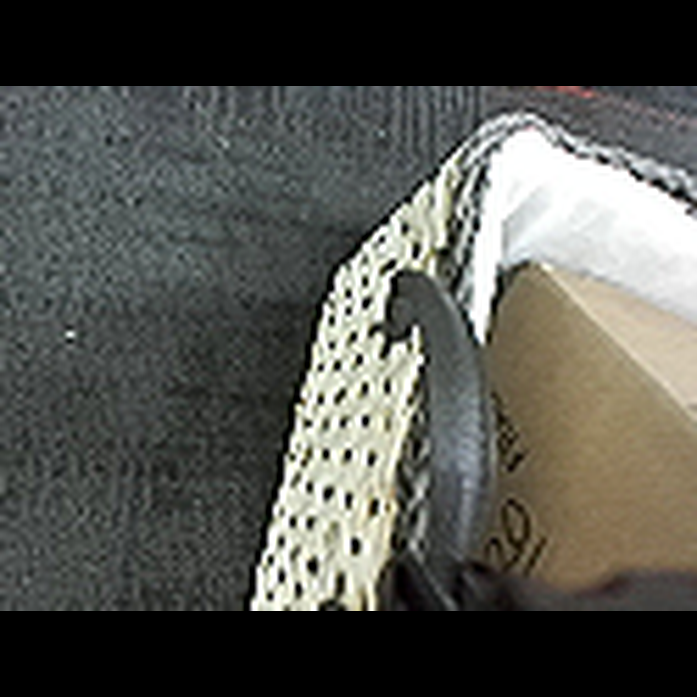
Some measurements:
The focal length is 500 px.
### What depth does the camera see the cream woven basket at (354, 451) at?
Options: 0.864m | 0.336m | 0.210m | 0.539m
0.210m

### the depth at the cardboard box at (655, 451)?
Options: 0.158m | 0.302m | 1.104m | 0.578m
0.158m

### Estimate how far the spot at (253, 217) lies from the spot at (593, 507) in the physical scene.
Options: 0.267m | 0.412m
0.267m

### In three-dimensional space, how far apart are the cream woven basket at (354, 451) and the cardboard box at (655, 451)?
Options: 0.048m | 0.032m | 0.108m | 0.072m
0.108m

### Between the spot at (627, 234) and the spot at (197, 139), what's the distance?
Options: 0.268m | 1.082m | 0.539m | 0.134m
0.268m

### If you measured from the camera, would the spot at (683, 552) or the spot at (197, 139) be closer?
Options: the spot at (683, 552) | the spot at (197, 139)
the spot at (683, 552)

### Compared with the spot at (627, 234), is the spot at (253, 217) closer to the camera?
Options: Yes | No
No

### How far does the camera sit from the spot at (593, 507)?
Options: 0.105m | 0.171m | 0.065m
0.171m

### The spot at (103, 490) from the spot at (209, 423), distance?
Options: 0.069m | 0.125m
0.069m

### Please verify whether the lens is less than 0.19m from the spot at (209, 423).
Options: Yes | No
No

